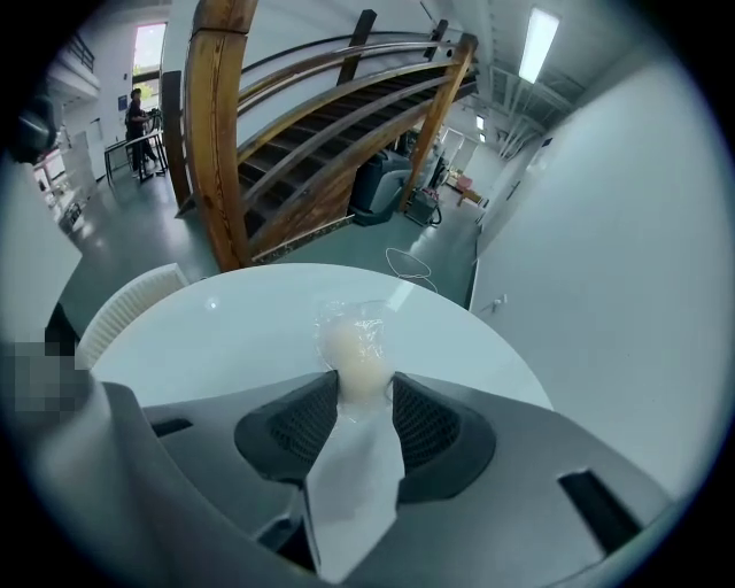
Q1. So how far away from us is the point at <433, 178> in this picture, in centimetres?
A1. 257.1 centimetres

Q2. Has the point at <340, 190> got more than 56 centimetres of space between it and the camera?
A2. Yes

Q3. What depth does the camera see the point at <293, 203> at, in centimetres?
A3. 96.9 centimetres

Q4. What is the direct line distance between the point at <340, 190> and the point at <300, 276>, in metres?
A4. 1.337 metres

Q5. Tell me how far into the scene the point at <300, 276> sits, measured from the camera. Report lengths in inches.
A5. 6.1 inches

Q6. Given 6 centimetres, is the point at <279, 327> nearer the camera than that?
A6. No

